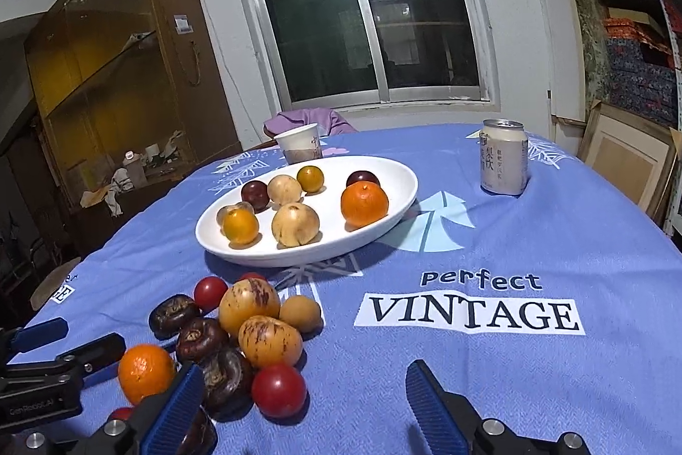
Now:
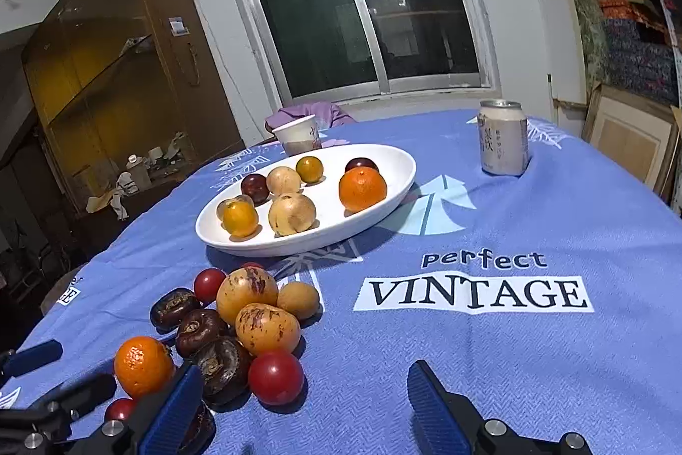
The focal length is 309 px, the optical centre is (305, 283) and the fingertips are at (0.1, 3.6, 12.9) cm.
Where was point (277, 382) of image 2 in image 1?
[280, 395]
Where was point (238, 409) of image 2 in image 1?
[240, 419]
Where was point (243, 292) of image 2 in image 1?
[247, 304]
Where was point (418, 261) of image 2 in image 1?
[417, 278]
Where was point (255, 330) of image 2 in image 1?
[260, 344]
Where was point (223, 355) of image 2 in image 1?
[227, 367]
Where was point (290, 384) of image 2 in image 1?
[293, 398]
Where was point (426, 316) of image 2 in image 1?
[424, 334]
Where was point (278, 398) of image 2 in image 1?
[281, 410]
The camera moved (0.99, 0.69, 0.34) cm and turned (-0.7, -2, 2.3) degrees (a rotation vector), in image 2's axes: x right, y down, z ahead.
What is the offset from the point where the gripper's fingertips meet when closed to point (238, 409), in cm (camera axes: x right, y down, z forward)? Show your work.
Same point in image 1: (240, 419)
Lens distortion: small
Without the rotation = (240, 419) rotated by (0.7, 2, -2.3) degrees = (257, 416)
Disparity in x = 257 - 238 = 19 px
Pixels from centre = 257 - 305 = -48 px
Depth = (focal length * move right - pixels from centre * move ahead) / disparity = (309 * 0.99 - (-48) * 0.34) / 19 = (305.91 - (-16.32)) / 19 = 322.23 / 19 = 17.0 cm
Right of the camera ~ -4.0 cm
Down from the camera ~ 7.5 cm
From the fingertips = (right, down, depth) - fingertips = (-4.0, 7.5, 17.0) - (0.1, 3.6, 12.9) = (-4.1, 3.9, 4.1) cm
Between the fingers? no
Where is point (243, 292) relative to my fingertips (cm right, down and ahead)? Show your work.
Same point in image 1: (247, 304)
Lens distortion: small
Without the rotation = (247, 304) rotated by (0.7, 2, -2.3) degrees = (259, 302)
Disparity in x = 259 - 243 = 16 px
Pixels from centre = 259 - 305 = -46 px
Depth = (focal length * move right - pixels from centre * move ahead) / disparity = (309 * 0.99 - (-46) * 0.34) / 16 = (305.91 - (-15.64)) / 16 = 321.55 / 16 = 20.1 cm
Right of the camera = (x - centre x) * depth / focal length = (243 - 305) * 20.1 / 309 = -4.0 cm
Down from the camera = (y - centre y) * depth / focal length = (292 - 283) * 20.1 / 309 = 0.6 cm
From the fingertips = (right, down, depth) - fingertips = (-4.0, 0.6, 20.1) - (0.1, 3.6, 12.9) = (-4.1, -3.0, 7.2) cm
Between the fingers? no
